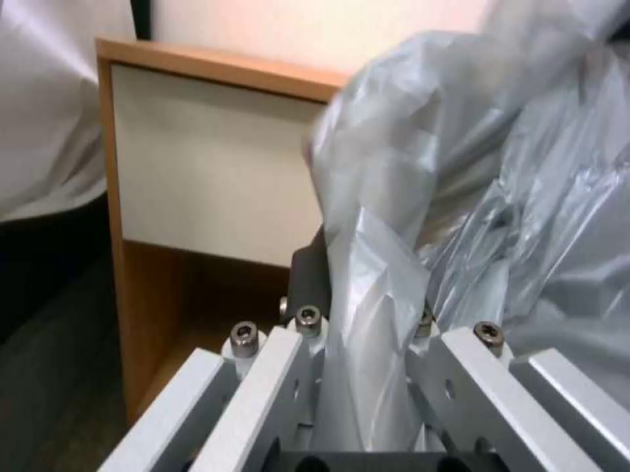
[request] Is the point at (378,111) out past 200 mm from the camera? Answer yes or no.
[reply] no
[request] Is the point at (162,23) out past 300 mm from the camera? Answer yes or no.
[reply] yes
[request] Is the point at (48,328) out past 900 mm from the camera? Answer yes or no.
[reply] no
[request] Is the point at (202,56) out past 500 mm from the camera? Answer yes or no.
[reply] no
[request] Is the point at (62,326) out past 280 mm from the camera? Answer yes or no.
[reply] yes
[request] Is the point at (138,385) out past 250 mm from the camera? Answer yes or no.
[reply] yes
